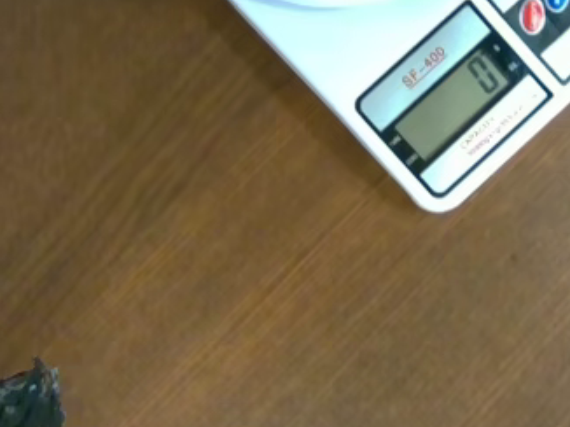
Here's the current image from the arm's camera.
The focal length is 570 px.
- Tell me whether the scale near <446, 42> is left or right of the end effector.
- right
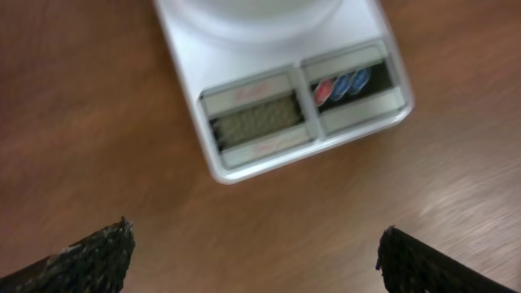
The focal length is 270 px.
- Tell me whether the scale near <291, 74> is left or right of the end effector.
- right
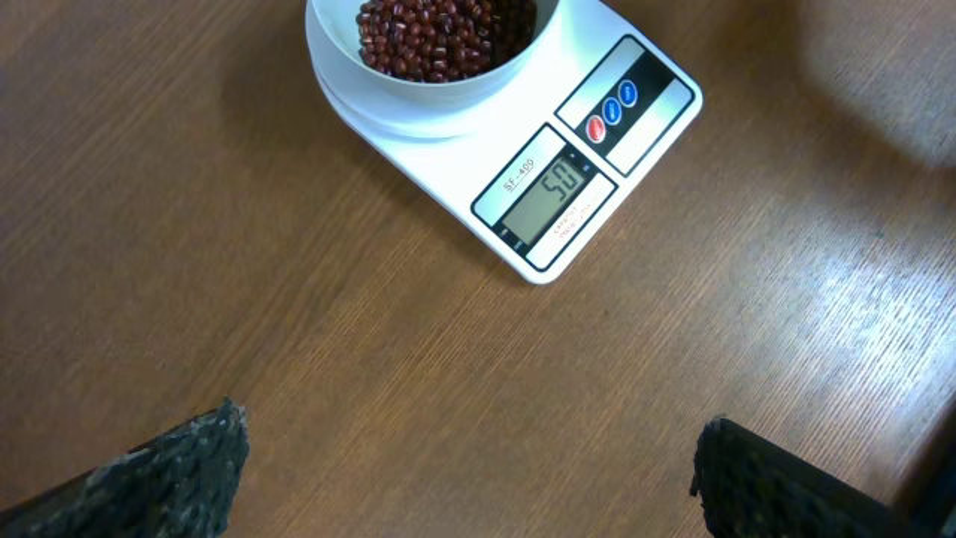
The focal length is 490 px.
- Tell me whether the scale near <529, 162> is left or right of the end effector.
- right
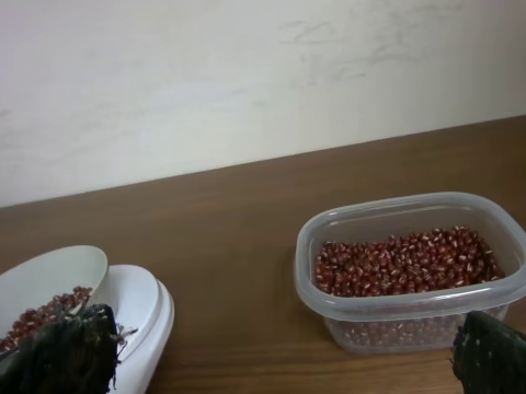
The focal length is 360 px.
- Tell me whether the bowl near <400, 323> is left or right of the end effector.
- right
